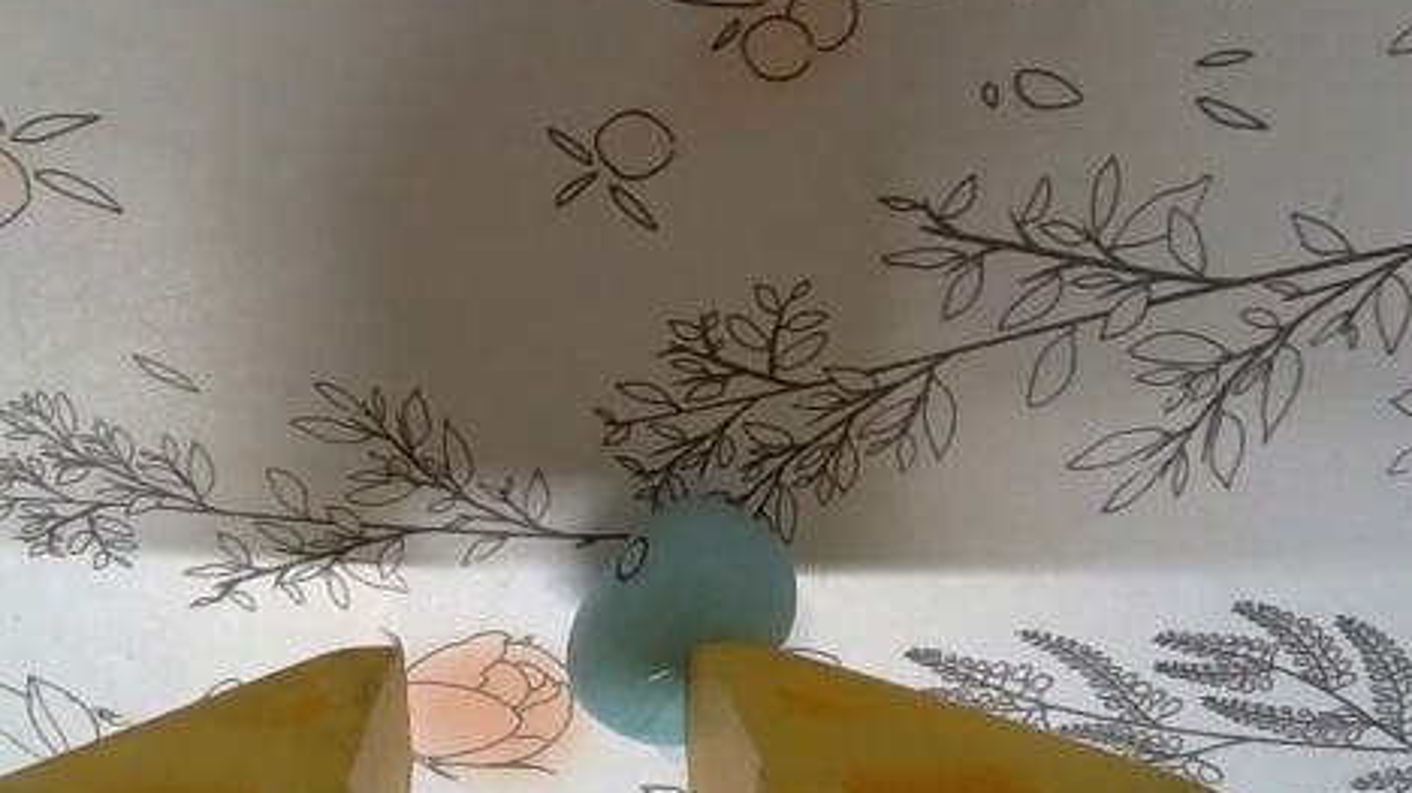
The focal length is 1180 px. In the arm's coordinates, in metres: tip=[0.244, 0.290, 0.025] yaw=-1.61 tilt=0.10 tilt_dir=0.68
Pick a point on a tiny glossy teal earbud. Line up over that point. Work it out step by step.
Tiny glossy teal earbud: pixel (704, 574)
Going straight down, the gripper lands at: (558, 602)
Error right in the image ≈ 0.013 m
Error up in the image ≈ 0.005 m
Image right, in the arm's axes = (cos(yaw), sin(yaw)) = (cos(-1.61), sin(-1.61)) = (-0.039, -0.999)
Image up, in the arm's axes = (-sin(yaw), cos(yaw)) = (0.999, -0.039)
Move = error right * image right + error up * image up = 0.013 * (-0.039, -0.999) + 0.005 * (0.999, -0.039) = (0.004, -0.013) m
New position = tip + move = (0.244, 0.290) + (0.004, -0.013) = (0.248, 0.277) m
Length of the move = sqrt(0.004^2 + (-0.013)^2) = 0.014 m
Lined up before the move (within 0.02 m)? 0.014 < 0.02, so yes
